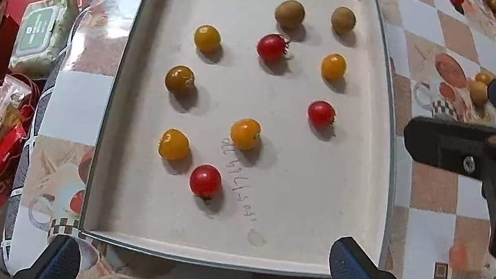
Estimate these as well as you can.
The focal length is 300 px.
If the shallow white rectangular tray at (307, 191) were picked up and set down at the red cherry tomato at (204, 179), which way would it have moved across the image: left or right?
left
Does the red cherry tomato at (204, 179) come in narrower than 0.4 inches? (Y/N)
N
